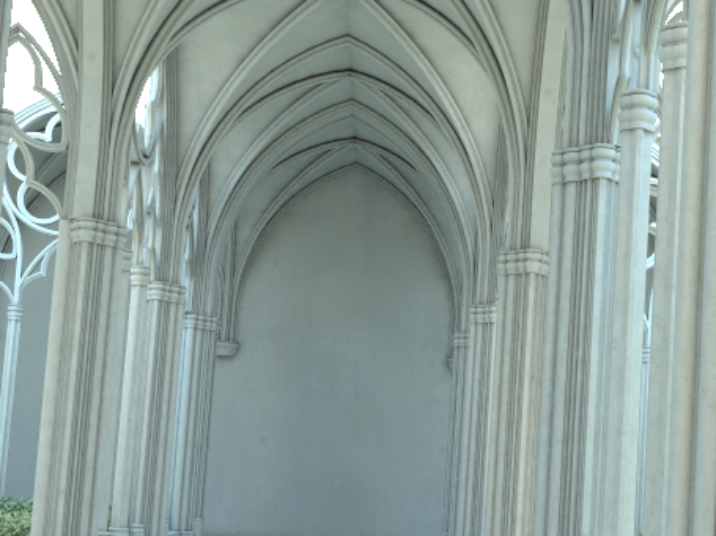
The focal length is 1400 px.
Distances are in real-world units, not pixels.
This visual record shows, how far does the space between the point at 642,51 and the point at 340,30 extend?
449 inches

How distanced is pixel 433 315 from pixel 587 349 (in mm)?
17685

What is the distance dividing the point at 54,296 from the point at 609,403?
313 inches

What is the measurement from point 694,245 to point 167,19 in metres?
10.6

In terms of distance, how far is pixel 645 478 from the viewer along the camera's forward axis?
7.03 m

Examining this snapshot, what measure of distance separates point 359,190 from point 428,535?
6.92 metres

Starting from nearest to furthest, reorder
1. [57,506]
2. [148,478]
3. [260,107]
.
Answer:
[57,506] → [148,478] → [260,107]

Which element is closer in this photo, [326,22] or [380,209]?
[326,22]

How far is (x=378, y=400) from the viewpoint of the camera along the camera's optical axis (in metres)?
27.2

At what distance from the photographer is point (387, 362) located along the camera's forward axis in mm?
27353

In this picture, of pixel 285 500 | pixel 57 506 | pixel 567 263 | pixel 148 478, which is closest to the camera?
pixel 567 263

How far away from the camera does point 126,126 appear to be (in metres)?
15.1

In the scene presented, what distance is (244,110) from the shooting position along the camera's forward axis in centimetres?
2053

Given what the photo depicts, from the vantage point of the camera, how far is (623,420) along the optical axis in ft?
27.1

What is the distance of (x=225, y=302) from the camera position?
89.7 ft

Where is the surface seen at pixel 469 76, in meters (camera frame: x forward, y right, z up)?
(18.81, 1.51, 2.57)

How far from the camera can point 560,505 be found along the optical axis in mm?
9768

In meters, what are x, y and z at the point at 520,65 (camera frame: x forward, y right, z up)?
(14.78, 1.72, 2.14)

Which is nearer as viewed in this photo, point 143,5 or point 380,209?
point 143,5

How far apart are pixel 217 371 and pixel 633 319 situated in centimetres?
1957

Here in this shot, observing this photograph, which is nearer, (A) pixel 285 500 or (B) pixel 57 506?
(B) pixel 57 506

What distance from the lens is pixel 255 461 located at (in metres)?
27.1

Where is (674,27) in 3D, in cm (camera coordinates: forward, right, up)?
(734, 167, 128)
